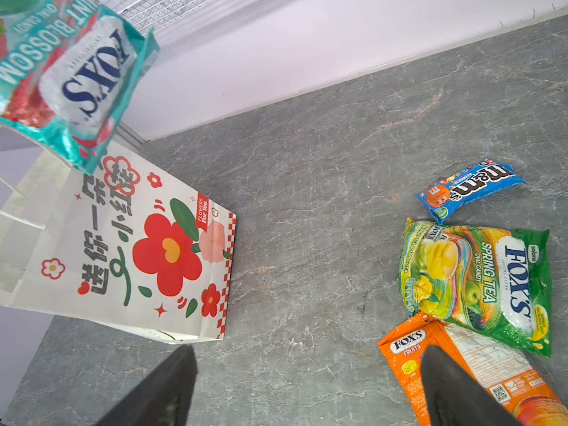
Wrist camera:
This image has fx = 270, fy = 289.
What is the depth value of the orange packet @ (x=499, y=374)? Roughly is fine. 23 cm.
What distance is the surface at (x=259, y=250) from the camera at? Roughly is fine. 48 cm.
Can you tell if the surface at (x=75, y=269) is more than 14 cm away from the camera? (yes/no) Yes.
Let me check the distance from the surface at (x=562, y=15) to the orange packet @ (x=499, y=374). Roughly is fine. 57 cm.
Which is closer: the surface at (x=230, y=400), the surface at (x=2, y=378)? The surface at (x=230, y=400).
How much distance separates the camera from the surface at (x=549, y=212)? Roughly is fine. 29 cm.
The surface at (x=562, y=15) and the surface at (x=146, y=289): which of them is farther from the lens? The surface at (x=562, y=15).
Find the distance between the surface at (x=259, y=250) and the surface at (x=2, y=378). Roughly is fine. 67 cm.
